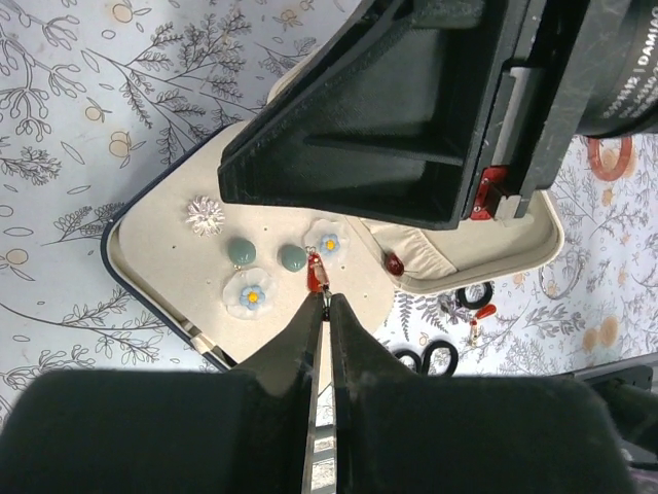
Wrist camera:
> what move in the camera's directions, left/right, up/down and forward/back, gets the red drop near 394,265 to where the snowflake stud near 204,211 is? [meters]
0.105 to the left; 0.029 up; 0.057 back
> Versus the small green round stud near 241,249, is the red drop further right or further left in the image?
right
> From this view, does the snowflake stud near 204,211 appear narrower than 0.028 meters? Write 1 for yes and 0 for no.
1
> Estimate the width of the small green round stud near 241,249: is it above 0.028 meters? Write 1 for yes and 0 for no.
0
